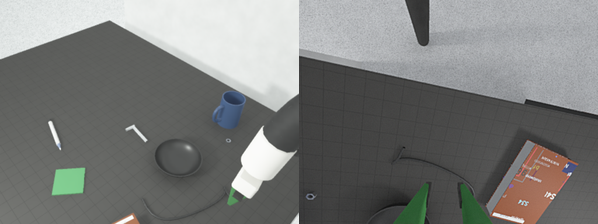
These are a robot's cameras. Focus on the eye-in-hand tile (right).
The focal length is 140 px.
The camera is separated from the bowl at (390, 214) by 29.2 centimetres.
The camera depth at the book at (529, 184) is 29.9 centimetres.
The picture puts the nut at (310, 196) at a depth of 25.7 centimetres.
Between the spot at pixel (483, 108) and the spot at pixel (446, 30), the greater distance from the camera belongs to the spot at pixel (446, 30).
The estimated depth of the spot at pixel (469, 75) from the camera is 117.5 centimetres.
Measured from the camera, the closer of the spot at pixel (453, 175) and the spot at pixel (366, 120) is the spot at pixel (366, 120).
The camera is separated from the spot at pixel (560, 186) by 31.4 centimetres.
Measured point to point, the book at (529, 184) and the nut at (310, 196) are 44.3 centimetres apart.
